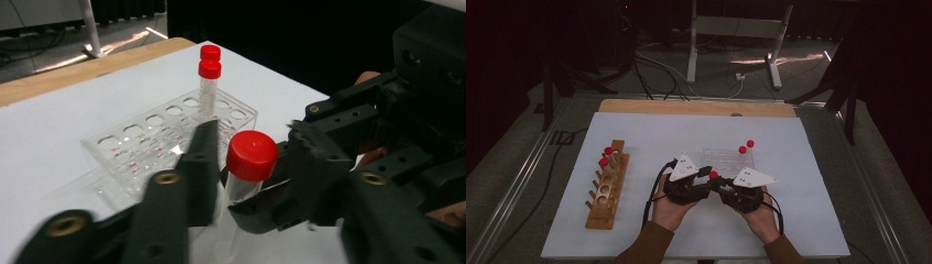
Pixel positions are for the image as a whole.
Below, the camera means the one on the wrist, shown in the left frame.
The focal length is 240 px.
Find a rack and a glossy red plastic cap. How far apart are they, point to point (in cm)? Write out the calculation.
Rack: at (165, 137), depth: about 22.1 cm
Glossy red plastic cap: at (252, 154), depth: about 9.6 cm
Difference in the image plane: about 7.0 cm
Depth difference = 22.1 - 9.6 = 12.5 cm
Total distance = sqrt(difference in the image plane^2 + depth difference^2) = sqrt(7.0^2 + 12.5^2) = 14.3 cm
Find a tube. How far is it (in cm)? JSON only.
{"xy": [242, 181], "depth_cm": 10.1}
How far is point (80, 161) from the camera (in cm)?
27.0
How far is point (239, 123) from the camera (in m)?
0.251
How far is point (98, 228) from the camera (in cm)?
6.3
